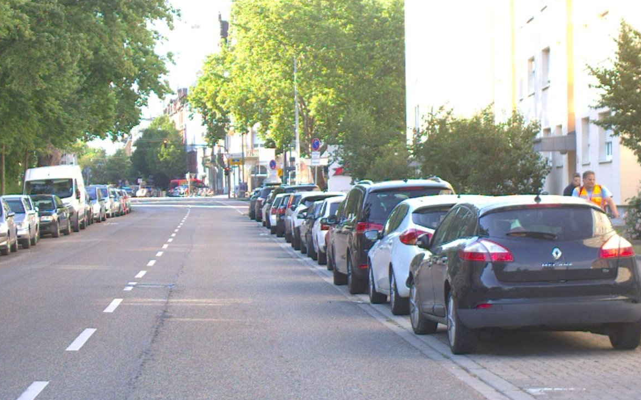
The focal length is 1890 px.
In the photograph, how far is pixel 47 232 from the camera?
2046 inches

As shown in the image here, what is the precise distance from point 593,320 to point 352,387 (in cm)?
310

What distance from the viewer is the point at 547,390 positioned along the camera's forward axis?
14.6 meters

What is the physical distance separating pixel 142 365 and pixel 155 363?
0.19m

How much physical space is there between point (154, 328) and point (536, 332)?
17.3 feet

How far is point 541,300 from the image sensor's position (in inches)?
672

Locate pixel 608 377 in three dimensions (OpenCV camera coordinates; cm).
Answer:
(235, 145, 1554)

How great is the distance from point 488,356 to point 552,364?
3.47 feet

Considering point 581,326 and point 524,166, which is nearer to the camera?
point 581,326

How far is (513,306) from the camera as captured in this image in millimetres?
17080

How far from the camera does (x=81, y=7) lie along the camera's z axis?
7153 cm

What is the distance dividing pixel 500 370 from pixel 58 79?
6126 cm

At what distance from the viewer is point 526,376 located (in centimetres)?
1575

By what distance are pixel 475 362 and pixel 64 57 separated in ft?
197

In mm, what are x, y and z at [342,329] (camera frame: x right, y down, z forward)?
(246, 1463, 21389)

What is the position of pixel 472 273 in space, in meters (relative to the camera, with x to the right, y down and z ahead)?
(1.41, 0.68, 17.57)

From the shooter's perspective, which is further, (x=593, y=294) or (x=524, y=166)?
(x=524, y=166)

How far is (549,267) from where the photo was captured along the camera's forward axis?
17.2 meters

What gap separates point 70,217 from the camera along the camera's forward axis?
203 ft

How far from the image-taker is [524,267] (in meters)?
17.2
